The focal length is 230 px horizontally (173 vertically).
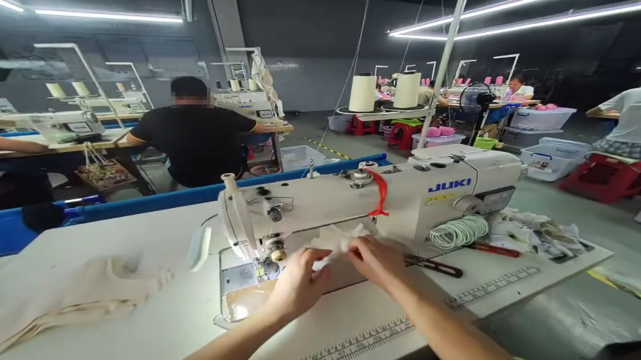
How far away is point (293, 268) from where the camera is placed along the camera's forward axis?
12.80 inches

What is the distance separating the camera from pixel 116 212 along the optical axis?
0.660 m

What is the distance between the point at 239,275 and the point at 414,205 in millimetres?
347

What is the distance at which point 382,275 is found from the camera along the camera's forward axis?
0.349 m

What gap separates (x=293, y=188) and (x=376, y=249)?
20.1 cm

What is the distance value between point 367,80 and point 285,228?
1.565 ft

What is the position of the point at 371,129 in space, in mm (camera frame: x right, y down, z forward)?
(894, -1163, 4002)

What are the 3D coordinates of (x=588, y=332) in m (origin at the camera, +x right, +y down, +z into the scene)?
(1.139, 0.861, 0.976)

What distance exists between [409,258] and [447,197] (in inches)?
6.56

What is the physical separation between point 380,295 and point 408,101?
59.8 cm

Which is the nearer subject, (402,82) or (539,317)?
(402,82)

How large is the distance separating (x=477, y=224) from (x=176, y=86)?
5.140ft

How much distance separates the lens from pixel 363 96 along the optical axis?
0.551 m

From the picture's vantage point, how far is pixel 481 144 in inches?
113.44

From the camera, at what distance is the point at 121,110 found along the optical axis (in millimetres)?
2696

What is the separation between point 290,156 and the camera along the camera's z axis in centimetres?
243.6

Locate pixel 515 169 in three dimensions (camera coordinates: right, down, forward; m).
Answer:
(0.371, -0.026, 0.437)

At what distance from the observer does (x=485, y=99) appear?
92.72 inches

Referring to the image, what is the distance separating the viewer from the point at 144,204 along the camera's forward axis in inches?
26.71
